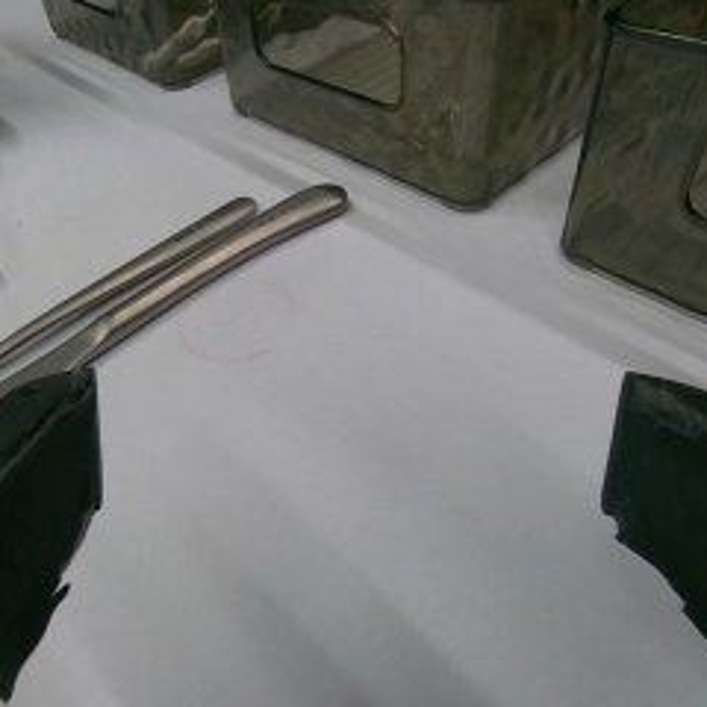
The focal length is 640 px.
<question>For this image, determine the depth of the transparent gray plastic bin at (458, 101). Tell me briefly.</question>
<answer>213 millimeters or so.</answer>
